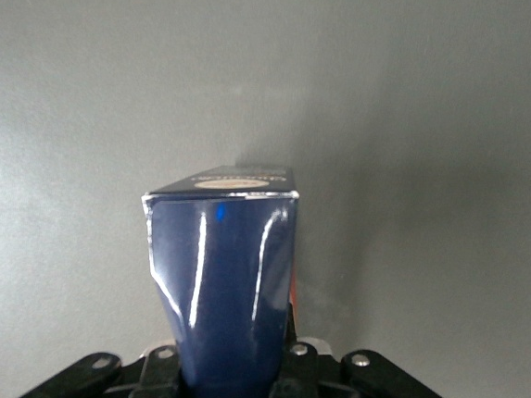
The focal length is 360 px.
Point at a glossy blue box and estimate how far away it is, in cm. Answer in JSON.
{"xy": [222, 223], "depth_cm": 8.9}
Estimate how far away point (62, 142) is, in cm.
23.6
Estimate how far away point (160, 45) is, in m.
0.224
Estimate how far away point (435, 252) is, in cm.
22.5
